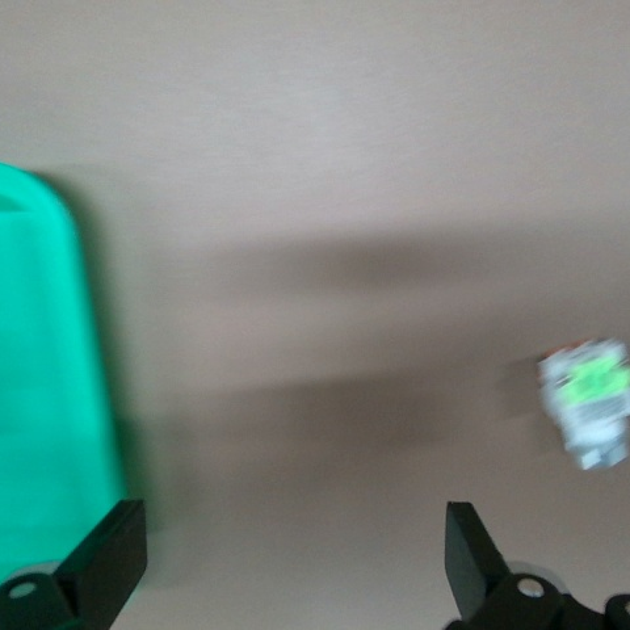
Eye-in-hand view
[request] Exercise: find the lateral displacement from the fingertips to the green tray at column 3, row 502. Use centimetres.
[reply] 19.7 left
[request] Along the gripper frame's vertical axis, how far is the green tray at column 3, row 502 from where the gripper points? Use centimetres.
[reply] 6.6 down
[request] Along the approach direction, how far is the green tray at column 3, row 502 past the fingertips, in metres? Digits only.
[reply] 0.150
